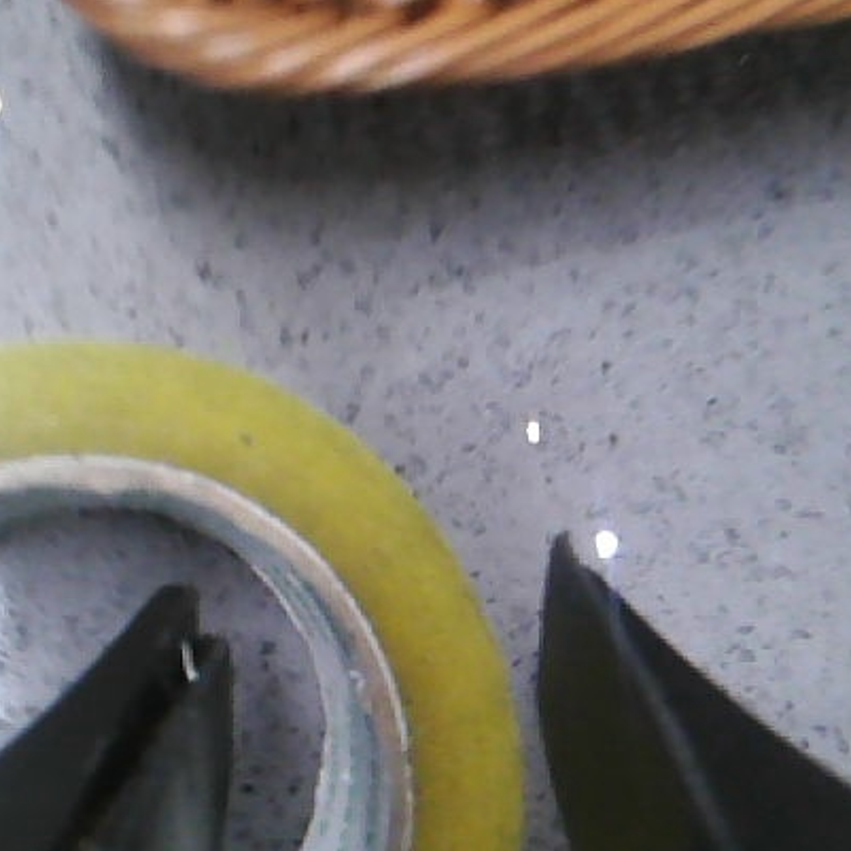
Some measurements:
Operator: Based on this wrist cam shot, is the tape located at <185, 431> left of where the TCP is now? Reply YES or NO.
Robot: YES
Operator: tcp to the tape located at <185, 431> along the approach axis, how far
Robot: 0.022m
